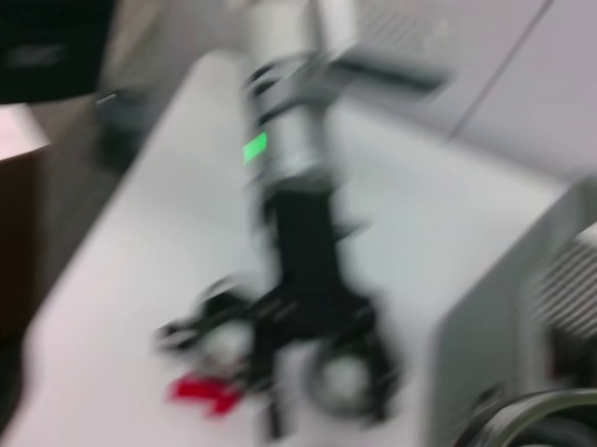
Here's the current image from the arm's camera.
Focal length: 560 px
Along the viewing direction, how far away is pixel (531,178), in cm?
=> 74.9 cm
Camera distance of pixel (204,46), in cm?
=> 68.6 cm
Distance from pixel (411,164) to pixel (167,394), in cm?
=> 42.4 cm
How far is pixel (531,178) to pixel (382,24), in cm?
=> 29.2 cm
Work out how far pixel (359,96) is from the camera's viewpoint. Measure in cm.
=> 69.8 cm
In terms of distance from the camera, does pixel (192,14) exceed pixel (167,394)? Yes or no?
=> Yes
